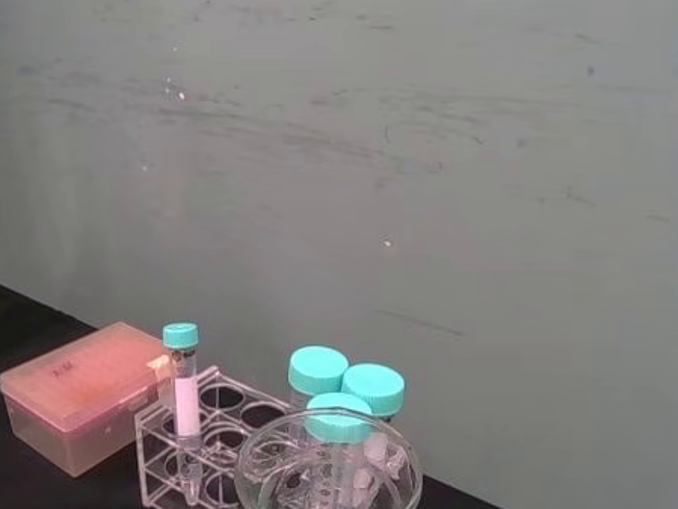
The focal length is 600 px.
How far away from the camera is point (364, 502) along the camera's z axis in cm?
14.7

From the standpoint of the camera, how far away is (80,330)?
584 millimetres

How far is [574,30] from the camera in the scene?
1.848 feet

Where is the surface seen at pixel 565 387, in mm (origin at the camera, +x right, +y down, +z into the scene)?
(246, 146, 665)

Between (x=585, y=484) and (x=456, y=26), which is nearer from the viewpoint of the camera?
(x=456, y=26)

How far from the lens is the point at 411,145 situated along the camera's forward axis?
66.8 cm

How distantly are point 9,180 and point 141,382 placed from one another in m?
0.84

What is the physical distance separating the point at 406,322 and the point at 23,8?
765 millimetres

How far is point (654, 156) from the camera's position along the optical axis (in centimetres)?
56.2

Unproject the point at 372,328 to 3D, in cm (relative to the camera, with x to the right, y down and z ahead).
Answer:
(4.1, 9.6, 76.5)

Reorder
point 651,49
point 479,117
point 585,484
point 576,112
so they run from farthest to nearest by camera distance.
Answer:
point 585,484, point 479,117, point 576,112, point 651,49

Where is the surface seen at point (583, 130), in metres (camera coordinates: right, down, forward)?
(0.225, -0.114, 0.583)

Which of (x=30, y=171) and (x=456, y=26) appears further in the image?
(x=30, y=171)

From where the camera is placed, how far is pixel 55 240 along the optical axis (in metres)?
1.07

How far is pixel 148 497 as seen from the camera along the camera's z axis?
379mm

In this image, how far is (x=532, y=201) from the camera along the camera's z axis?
2.047 feet

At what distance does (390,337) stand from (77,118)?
0.60 m

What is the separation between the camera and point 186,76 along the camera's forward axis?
31.18 inches

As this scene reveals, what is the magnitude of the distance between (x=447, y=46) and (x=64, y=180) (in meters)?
0.69

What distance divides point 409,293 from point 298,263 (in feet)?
0.52

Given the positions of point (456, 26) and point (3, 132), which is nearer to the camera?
point (456, 26)

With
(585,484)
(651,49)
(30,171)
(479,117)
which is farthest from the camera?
(30,171)

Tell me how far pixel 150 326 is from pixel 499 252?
0.61 meters
